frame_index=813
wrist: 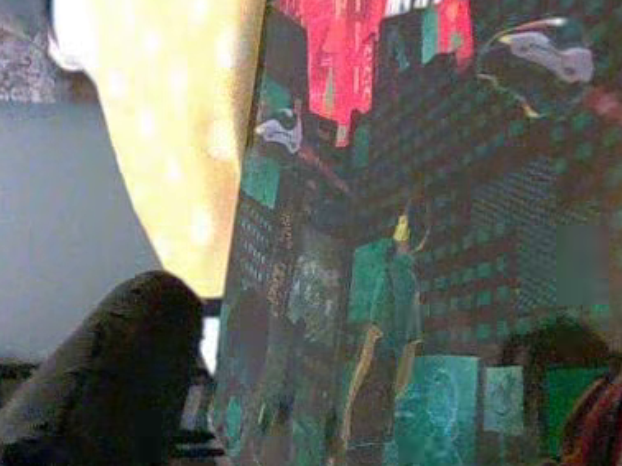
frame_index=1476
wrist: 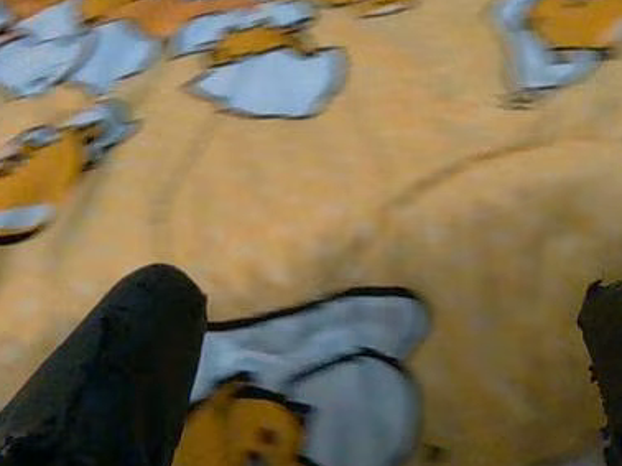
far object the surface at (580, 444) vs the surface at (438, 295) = The surface at (580, 444).
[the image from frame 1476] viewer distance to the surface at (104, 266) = 15in.
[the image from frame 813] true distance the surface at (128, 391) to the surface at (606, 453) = 2in.
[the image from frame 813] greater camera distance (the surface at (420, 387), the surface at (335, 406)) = The surface at (335, 406).
